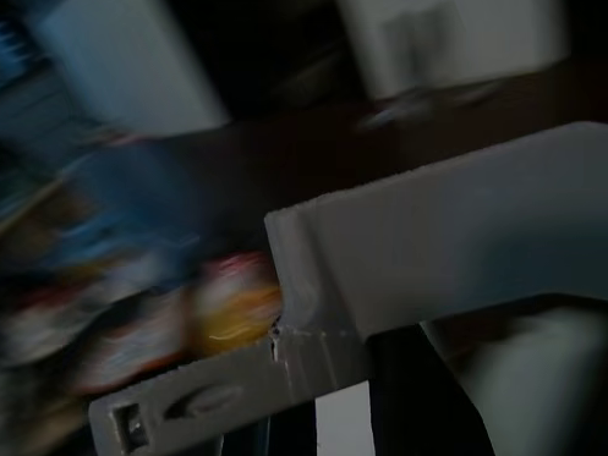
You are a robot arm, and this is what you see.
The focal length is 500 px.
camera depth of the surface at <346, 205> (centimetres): 8.5
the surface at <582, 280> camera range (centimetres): 8.3
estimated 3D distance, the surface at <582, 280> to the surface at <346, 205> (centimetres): 4.2
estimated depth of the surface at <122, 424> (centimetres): 6.1
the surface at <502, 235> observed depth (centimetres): 8.1
